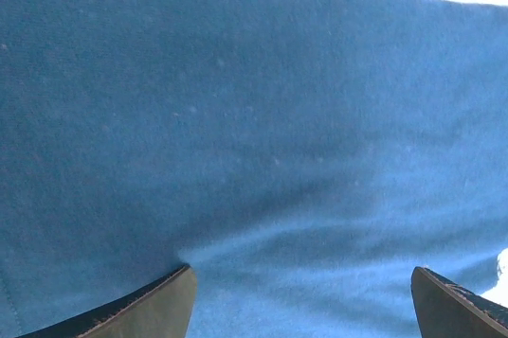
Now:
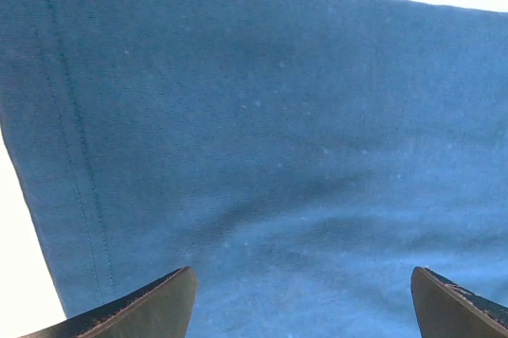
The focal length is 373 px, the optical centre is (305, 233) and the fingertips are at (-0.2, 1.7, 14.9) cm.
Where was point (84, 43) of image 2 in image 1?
out of view
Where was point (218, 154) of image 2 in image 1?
[147, 173]
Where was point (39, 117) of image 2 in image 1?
out of view
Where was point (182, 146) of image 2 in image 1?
[99, 166]
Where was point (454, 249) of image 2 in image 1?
[413, 252]
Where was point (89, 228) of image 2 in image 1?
out of view
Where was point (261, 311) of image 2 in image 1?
[212, 337]
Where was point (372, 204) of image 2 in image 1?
[330, 215]
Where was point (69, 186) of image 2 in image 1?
out of view
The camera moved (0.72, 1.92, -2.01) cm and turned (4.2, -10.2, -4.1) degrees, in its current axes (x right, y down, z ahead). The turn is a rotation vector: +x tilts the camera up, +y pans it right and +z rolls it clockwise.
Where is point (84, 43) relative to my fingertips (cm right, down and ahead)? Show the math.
Same point in image 1: out of view, so can't triangulate
Estimated depth ≈ 13.2 cm
Right of the camera = (x - centre x) · depth / focal length = (84 - 305) · 13.2 / 373 = -7.8 cm
Down from the camera = (y - centre y) · depth / focal length = (43 - 233) · 13.2 / 373 = -6.7 cm
Offset = (right, down, depth) - fingertips = (-7.8, -6.7, 13.2) - (-0.2, 1.7, 14.9) = (-7.6, -8.4, -1.7) cm
Is that point where the fingertips would close? no
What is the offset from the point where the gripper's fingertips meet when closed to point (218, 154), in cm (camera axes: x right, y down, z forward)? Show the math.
Same point in image 1: (147, 173)
Lens distortion: small
Without the rotation = (147, 173) rotated by (-4.2, 10.2, 4.1) degrees = (225, 195)
Shift in y = 195 - 154 = 41 px
Pixels from centre = 195 - 233 = -38 px
Depth = (focal length · move down - pixels from centre · move ahead) / shift = (373 · 1.92 - (-38) · (-2.01)) / 41 = (716.16 - 76.38) / 41 = 639.78 / 41 = 15.6 cm
Right of the camera = (x - centre x) · depth / focal length = (218 - 305) · 15.6 / 373 = -3.6 cm
Down from the camera = (y - centre y) · depth / focal length = (154 - 233) · 15.6 / 373 = -3.3 cm
Offset = (right, down, depth) - fingertips = (-3.6, -3.3, 15.6) - (-0.2, 1.7, 14.9) = (-3.4, -5.0, 0.7) cm
Is that point where the fingertips would close? no
